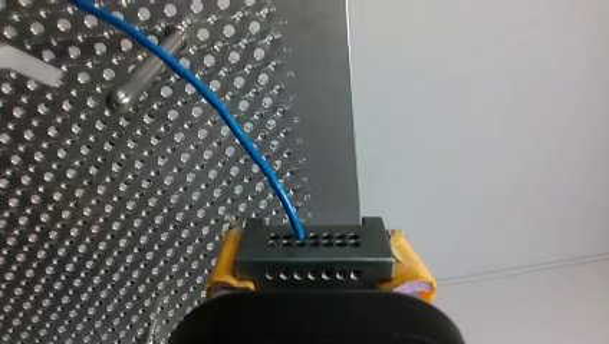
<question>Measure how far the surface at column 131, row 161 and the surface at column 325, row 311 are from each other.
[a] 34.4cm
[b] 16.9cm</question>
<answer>[a] 34.4cm</answer>
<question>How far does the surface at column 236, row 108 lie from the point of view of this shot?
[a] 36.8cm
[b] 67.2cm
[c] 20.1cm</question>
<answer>[a] 36.8cm</answer>
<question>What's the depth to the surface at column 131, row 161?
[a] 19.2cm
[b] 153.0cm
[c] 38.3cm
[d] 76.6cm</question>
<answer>[c] 38.3cm</answer>
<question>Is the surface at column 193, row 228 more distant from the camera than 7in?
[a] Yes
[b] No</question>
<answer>[a] Yes</answer>
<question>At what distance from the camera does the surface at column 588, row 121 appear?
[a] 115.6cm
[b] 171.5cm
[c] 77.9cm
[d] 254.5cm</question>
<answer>[a] 115.6cm</answer>
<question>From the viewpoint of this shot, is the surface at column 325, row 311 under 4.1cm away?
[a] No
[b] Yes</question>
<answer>[a] No</answer>
